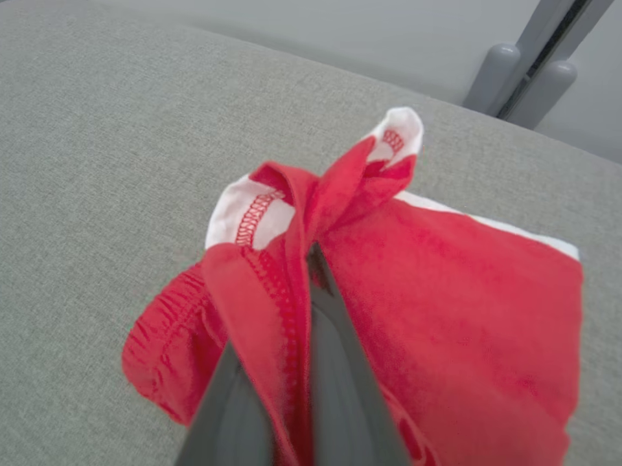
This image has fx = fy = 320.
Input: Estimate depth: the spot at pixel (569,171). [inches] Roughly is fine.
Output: 8 in
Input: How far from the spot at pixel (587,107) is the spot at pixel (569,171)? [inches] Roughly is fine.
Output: 13 in
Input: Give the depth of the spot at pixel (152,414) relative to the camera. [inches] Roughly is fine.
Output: 6 in
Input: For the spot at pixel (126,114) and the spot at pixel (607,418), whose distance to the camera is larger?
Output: The spot at pixel (126,114)
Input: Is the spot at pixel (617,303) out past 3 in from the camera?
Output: Yes
